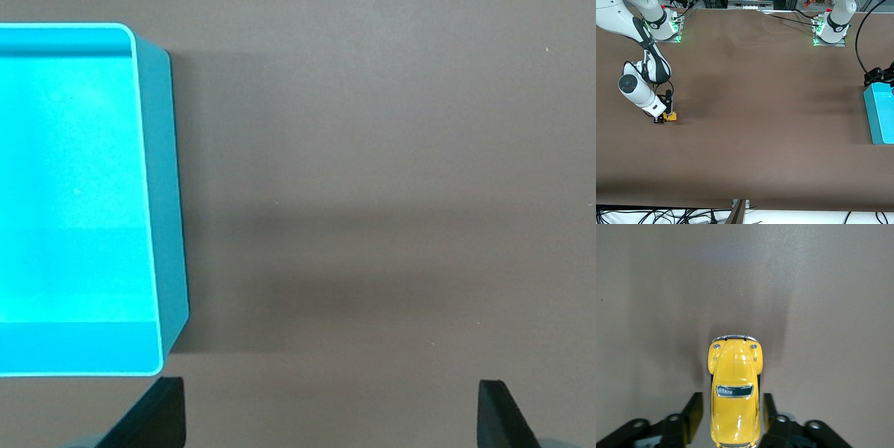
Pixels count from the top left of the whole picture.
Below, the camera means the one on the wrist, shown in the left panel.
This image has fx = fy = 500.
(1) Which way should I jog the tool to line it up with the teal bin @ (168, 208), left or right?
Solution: Left.
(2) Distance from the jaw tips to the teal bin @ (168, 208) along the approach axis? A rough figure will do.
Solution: 34 centimeters.
